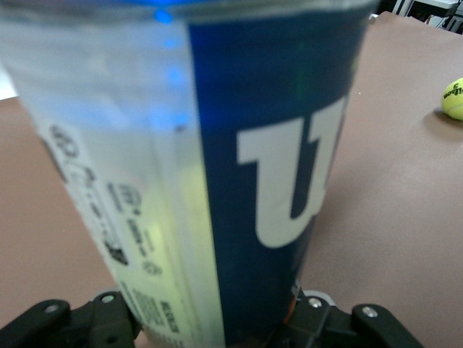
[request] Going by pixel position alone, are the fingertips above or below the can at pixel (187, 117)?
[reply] The fingertips appear below the can at pixel (187, 117) in the camera image.
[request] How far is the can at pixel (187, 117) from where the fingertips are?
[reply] That's about 13.5 cm.
